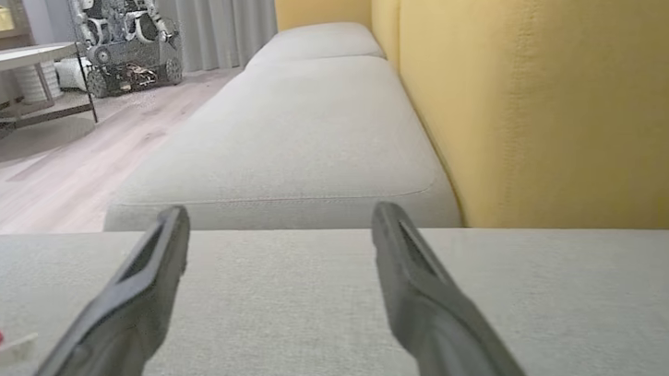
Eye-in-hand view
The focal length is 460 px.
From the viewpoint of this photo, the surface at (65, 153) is 2.005 meters away.
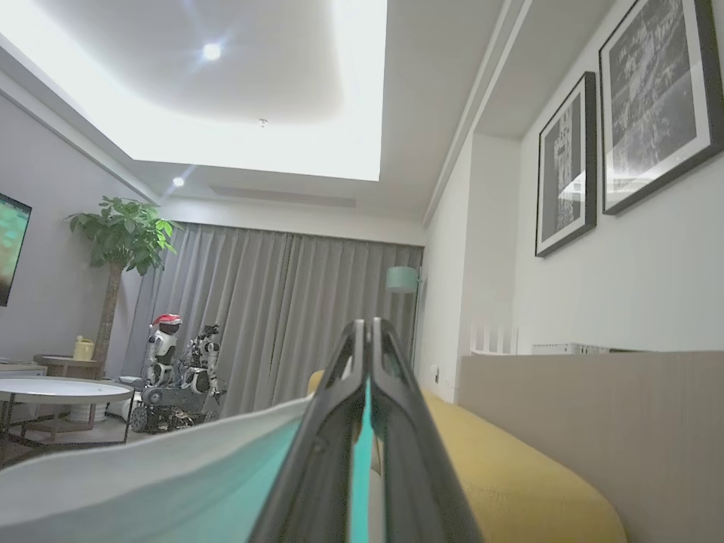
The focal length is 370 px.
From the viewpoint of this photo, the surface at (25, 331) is 2.679 meters away.
